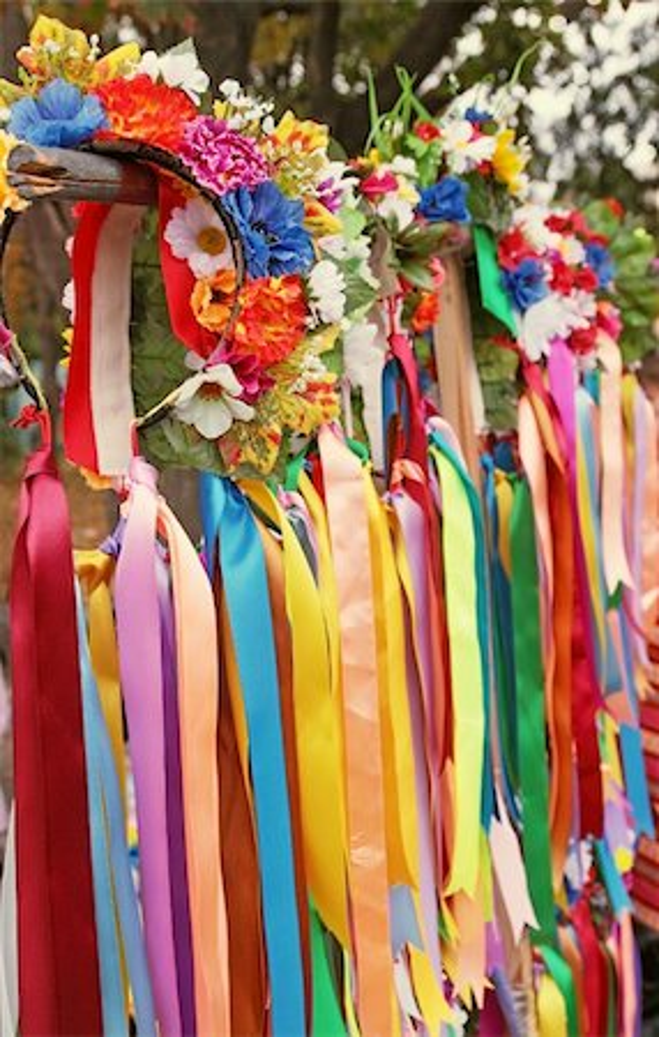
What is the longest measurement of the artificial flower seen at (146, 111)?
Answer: Estimated 6.8 centimeters.
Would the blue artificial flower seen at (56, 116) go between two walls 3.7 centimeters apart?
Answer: no
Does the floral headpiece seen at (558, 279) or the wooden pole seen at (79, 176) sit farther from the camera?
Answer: It's the floral headpiece.
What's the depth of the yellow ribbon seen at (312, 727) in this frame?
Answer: 147.6 centimeters, roughly.
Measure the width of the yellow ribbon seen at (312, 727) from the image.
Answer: Just about 2.7 centimeters.
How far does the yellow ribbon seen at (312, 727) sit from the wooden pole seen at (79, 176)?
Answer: Somewhere around 43.1 centimeters.
